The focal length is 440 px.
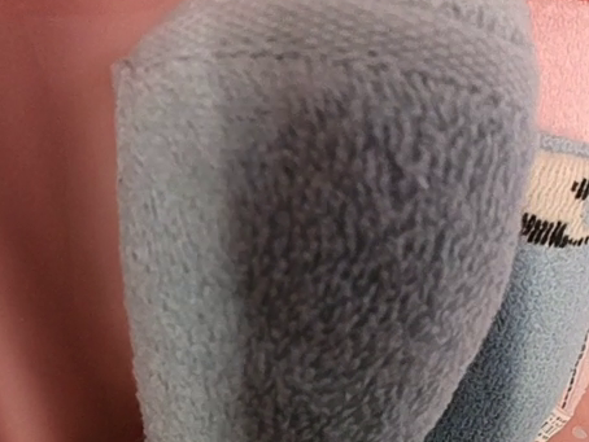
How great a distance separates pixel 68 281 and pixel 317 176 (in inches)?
2.31

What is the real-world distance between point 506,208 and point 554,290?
0.108 feet

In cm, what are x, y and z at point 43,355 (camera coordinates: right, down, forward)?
(-5.2, 2.8, 7.9)

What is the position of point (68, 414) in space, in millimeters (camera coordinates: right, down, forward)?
(-51, 43, 84)

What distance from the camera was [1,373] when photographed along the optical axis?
73 mm

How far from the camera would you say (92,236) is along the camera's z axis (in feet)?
0.268

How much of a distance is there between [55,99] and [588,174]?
0.330ft

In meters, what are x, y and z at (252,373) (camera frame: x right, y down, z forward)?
(-0.005, 0.020, 0.055)

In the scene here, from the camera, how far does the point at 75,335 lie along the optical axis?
0.083 metres

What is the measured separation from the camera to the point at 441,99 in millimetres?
50

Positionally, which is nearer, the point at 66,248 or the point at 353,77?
the point at 353,77

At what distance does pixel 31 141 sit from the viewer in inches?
2.79

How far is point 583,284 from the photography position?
3.03 inches

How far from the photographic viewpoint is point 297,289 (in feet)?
0.174

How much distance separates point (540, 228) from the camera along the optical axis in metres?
0.072

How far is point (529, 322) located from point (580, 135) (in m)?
0.068

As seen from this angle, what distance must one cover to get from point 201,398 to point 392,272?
0.031 meters

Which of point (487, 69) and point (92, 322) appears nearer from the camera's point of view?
point (487, 69)

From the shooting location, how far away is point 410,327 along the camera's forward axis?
5.6 centimetres

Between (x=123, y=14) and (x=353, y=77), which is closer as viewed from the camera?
(x=353, y=77)

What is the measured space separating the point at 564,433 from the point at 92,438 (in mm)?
188
